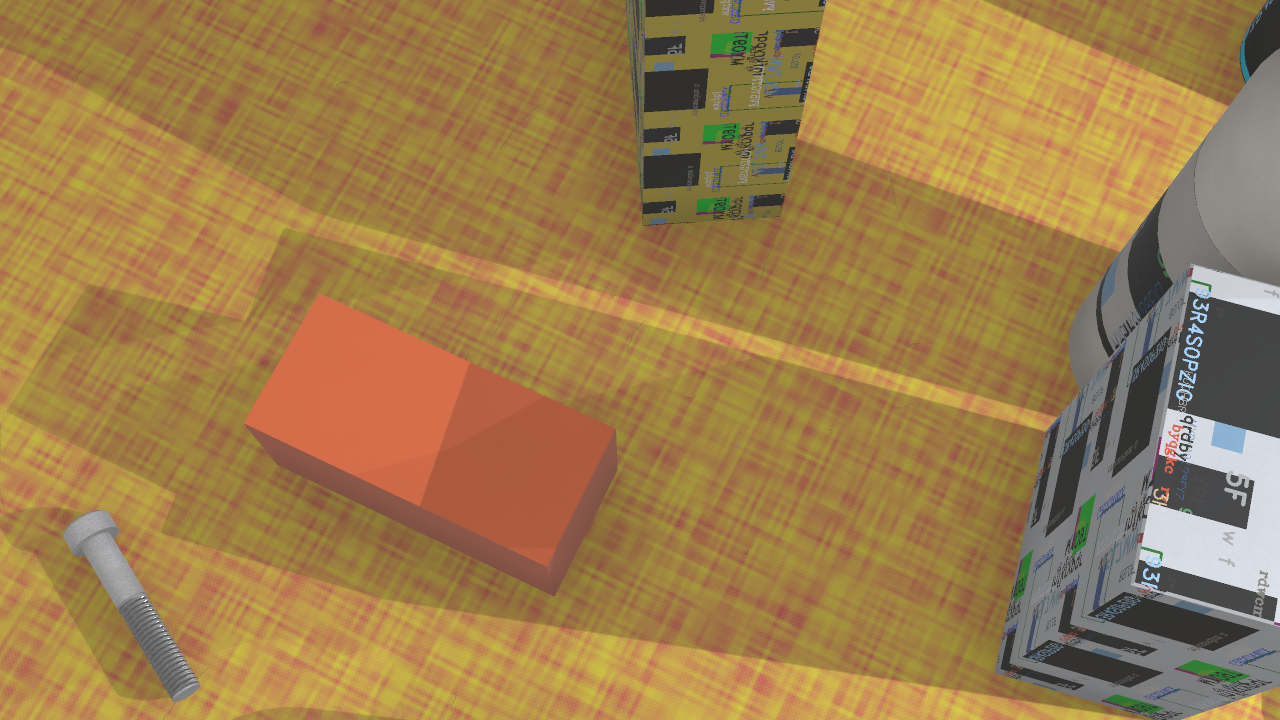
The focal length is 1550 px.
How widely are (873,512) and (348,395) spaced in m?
0.208

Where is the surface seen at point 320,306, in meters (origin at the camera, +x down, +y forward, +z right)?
(-0.020, 0.574, -0.119)

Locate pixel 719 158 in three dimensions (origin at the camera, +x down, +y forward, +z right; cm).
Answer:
(-7.7, 59.2, 3.0)

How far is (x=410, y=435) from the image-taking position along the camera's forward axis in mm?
558

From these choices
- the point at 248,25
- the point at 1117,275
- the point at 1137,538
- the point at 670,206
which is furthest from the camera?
the point at 248,25

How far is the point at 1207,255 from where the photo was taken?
0.487 m

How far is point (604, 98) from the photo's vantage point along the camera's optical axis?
0.667 m

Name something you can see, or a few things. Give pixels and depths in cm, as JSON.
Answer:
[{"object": "bolt", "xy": [131, 600], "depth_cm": 58.0}]

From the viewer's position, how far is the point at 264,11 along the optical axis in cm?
68.1

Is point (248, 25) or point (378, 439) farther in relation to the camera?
point (248, 25)

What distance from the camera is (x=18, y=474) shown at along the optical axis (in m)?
0.610

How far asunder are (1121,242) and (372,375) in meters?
0.314

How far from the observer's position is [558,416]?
22.07 inches

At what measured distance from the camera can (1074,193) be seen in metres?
0.652

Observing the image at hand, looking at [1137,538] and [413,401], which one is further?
[413,401]

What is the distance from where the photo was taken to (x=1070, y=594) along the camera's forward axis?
49.4 cm

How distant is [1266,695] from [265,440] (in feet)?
1.271

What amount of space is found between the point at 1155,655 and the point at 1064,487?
78 mm
